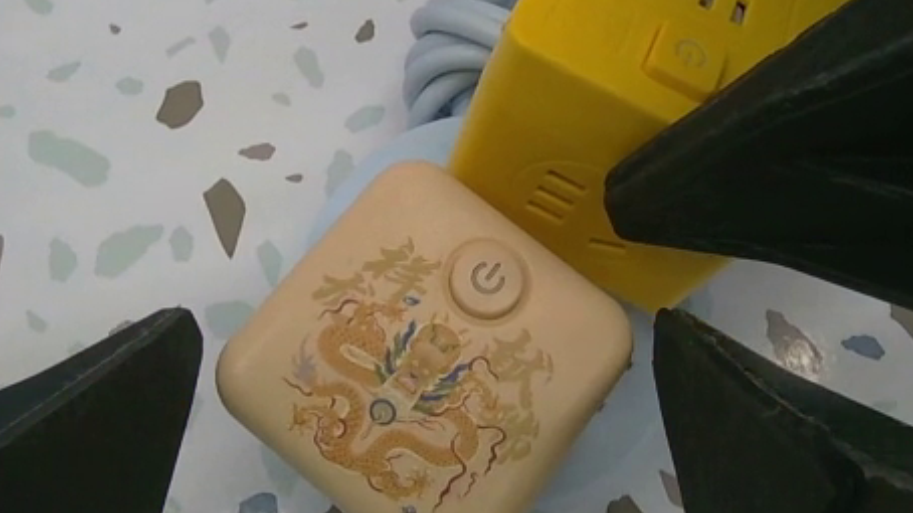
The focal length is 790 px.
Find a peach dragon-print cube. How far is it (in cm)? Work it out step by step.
Location: (427, 403)
Edge pixels: (326, 492), (532, 239)
Size in pixels = sqrt((532 - 326)^2 + (492 - 239)^2) = 326 px
Actual size: about 5.4 cm
Depth = focal length * actual size / size in pixels = 790 * 5.4 / 326 = 13.1 cm
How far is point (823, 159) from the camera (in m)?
0.104
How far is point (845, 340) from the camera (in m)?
0.228
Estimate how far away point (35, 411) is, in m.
0.094
